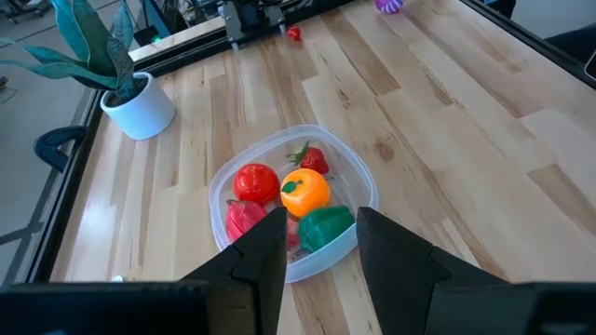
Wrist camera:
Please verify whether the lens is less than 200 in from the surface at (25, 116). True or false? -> True.
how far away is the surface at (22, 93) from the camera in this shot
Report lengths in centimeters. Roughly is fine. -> It's 329 cm away.
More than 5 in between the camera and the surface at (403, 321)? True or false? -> False.
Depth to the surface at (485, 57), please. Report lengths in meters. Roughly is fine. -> Roughly 0.43 m.
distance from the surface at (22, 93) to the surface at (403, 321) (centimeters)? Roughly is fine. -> Best guess: 454 cm.
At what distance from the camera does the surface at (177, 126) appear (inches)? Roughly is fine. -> Estimated at 21 in.
